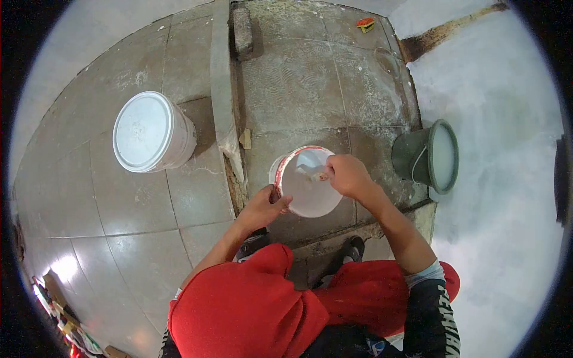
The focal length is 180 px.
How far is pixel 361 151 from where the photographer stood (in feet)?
2.238

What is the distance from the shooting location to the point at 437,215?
725 millimetres

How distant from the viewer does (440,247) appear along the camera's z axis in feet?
2.243

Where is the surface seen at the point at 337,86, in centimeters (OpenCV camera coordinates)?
(19.2, -37.6, 63.9)

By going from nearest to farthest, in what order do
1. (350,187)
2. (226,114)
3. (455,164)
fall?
(350,187) → (226,114) → (455,164)

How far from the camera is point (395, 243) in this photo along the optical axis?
292mm

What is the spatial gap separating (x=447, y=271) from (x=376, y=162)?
522 millimetres

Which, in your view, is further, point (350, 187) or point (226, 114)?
point (226, 114)

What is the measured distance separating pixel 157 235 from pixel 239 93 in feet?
1.835

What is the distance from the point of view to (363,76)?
0.656m

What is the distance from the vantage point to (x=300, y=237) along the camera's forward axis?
63.7cm

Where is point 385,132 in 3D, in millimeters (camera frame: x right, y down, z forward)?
(421, -211, 706)

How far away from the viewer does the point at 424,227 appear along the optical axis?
73.8 cm

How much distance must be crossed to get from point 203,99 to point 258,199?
1.213 ft

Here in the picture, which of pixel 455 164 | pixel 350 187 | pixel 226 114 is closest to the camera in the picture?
pixel 350 187

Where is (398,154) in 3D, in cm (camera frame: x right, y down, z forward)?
(50.2, -12.3, 73.0)

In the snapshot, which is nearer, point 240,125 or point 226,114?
point 226,114

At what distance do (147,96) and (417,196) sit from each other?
1.125 meters

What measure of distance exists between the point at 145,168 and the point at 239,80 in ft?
1.378

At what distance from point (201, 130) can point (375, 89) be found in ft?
2.369

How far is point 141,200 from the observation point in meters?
0.461

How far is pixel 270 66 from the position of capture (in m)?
0.565
